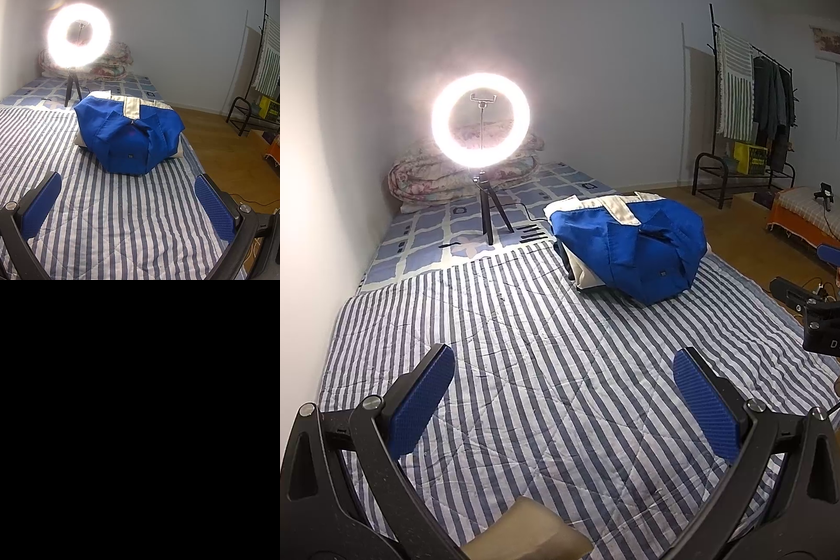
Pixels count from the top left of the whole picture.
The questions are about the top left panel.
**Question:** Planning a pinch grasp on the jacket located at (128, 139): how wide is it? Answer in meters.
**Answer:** 0.290 meters

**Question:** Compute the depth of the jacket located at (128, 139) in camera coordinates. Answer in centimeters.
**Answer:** 41.5 centimeters

